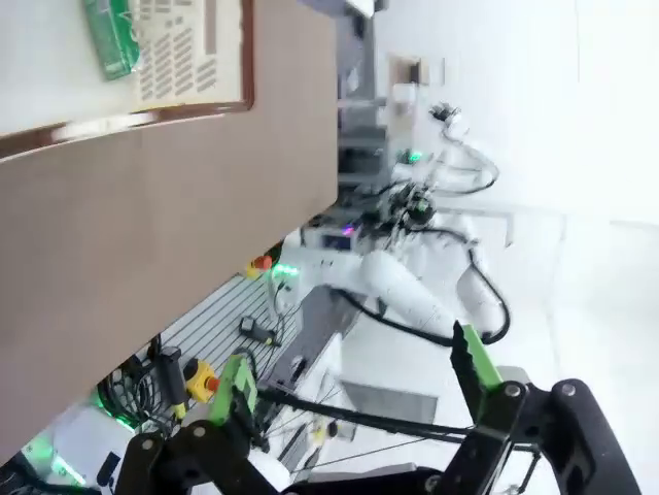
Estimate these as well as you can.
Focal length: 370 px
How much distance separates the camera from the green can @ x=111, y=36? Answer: The distance between the lens and the green can @ x=111, y=36 is 333 mm.
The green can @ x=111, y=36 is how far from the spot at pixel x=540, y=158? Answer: The segment joining the spot at pixel x=540, y=158 and the green can @ x=111, y=36 has a length of 4508 mm.
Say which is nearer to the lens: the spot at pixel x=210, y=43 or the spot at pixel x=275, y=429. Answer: Between the spot at pixel x=210, y=43 and the spot at pixel x=275, y=429, the one closer to the camera is the spot at pixel x=210, y=43.
